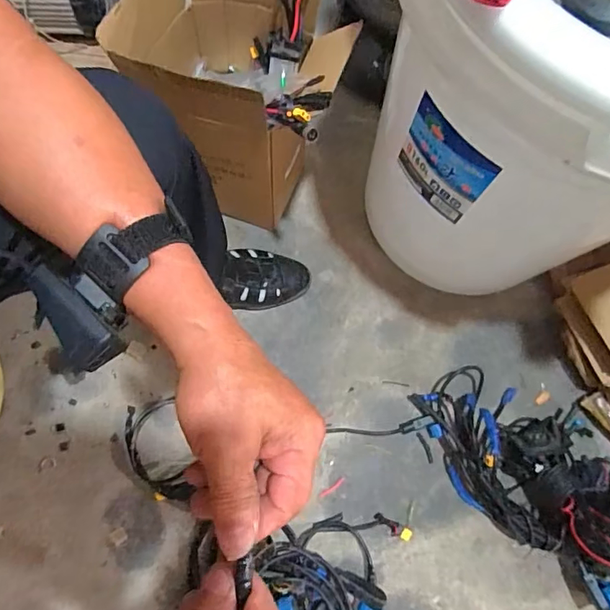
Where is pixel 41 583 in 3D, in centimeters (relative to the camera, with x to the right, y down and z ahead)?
(-36.8, 38.9, 67.8)

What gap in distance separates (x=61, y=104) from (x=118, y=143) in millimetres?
36

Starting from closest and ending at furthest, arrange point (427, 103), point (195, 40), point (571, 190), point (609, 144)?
point (609, 144) < point (427, 103) < point (571, 190) < point (195, 40)

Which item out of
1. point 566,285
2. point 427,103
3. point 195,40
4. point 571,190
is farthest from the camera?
point 566,285

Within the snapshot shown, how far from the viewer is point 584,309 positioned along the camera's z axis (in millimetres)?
749

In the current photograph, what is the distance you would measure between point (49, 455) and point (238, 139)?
541 millimetres

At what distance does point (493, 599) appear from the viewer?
71.2 cm

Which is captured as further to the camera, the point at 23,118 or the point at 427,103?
the point at 427,103

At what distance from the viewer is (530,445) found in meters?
0.699

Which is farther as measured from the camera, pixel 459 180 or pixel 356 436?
pixel 356 436

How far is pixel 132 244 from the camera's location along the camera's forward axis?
10.74 inches

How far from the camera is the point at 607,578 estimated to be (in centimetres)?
67.9

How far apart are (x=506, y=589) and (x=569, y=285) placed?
1.502 ft

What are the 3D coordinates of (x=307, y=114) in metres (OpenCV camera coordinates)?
(0.002, -0.209, 0.523)

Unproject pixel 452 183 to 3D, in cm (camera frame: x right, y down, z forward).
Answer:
(16.3, -13.6, 54.1)

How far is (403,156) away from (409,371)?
0.353 meters

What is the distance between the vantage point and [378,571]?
0.712 meters

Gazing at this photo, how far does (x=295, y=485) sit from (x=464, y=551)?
1.894ft

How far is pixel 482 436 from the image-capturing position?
74.3cm

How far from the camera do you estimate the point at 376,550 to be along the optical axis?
72.2 cm

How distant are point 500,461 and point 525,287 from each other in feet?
0.975

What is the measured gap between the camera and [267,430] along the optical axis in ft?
0.838

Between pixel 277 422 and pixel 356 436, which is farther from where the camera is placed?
pixel 356 436
